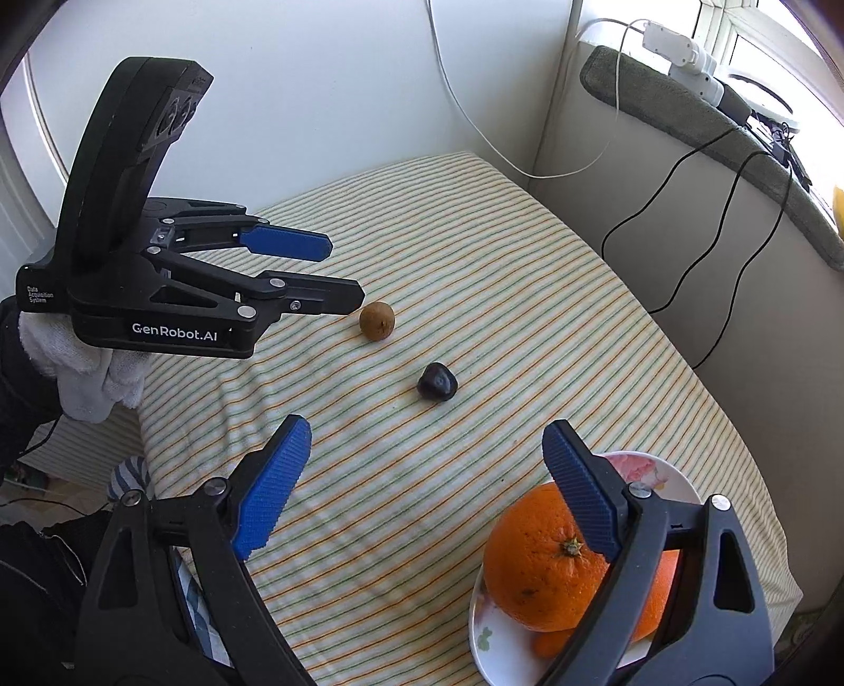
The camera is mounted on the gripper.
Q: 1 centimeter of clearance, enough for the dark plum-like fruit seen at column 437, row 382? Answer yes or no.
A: no
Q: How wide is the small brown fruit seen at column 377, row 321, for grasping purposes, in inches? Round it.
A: 1 inch
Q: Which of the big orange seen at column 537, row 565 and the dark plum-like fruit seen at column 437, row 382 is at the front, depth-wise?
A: the big orange
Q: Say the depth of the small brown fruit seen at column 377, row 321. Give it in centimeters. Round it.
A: 22 centimeters
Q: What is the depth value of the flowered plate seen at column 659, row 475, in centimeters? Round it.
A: 15 centimeters
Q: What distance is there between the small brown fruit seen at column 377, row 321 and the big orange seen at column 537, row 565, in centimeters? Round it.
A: 17 centimeters
